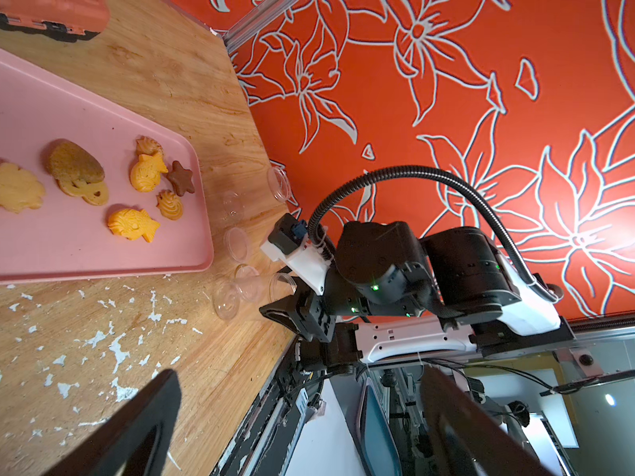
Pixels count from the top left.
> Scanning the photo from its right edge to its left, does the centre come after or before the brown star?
Before.
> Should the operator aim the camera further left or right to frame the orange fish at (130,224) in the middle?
Left.
